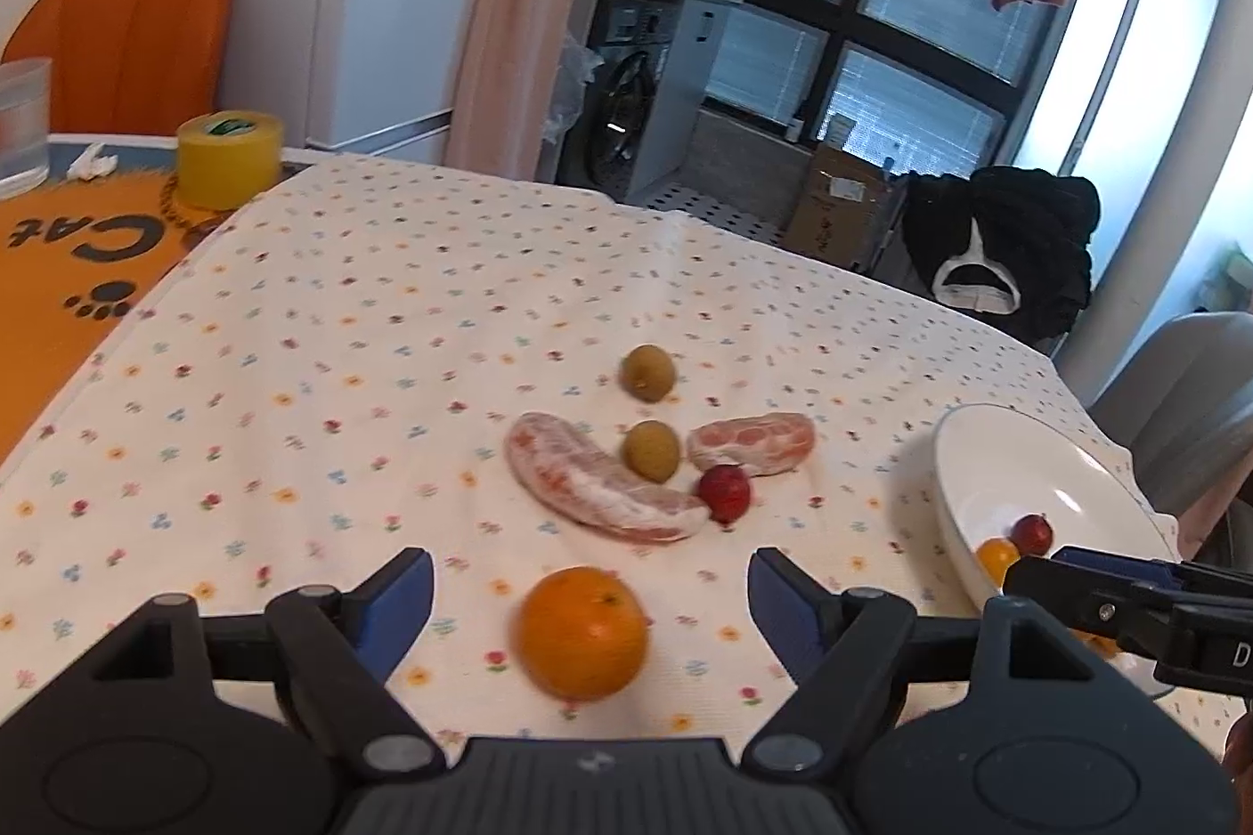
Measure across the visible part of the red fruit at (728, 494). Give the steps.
Actual size ≈ 2.4 cm
Edge pixels: (709, 469), (742, 513)
Apparent size = √((742 − 709)² + (513 − 469)²) = 55 px
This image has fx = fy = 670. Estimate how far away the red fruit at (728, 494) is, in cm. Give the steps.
Depth = focal length × actual size / apparent size = 670 × 2.4 / 55 = 29.2 cm
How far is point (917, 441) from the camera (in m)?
0.368
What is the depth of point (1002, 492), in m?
0.332
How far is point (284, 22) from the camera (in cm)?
76.2
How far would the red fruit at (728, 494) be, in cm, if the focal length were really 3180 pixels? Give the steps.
Depth = focal length × actual size / apparent size = 3180 × 2.4 / 55 = 138.8 cm
